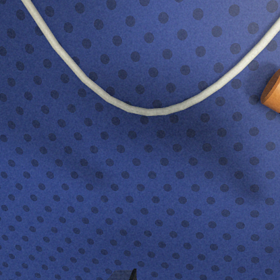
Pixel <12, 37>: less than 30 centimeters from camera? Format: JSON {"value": true}
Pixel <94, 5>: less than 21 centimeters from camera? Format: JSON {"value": true}
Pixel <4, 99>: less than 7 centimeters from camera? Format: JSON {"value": false}
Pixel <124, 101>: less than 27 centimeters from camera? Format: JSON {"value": true}
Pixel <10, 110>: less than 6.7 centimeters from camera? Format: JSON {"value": false}
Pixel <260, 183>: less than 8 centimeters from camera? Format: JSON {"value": false}
